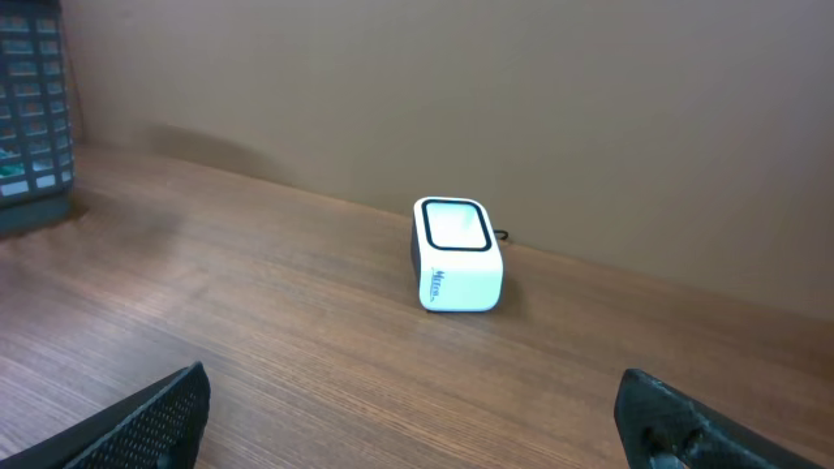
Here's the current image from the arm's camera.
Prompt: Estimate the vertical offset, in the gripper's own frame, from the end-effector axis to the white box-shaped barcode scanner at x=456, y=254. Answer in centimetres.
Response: Down 13 centimetres

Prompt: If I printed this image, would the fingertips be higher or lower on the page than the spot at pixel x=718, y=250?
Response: Lower

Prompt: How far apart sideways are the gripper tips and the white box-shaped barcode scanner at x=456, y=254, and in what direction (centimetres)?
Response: Right 4 centimetres

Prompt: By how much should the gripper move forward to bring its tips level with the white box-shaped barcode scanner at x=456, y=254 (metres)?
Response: 0.33 metres

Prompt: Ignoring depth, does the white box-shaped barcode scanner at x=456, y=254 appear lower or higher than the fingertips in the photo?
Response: Higher

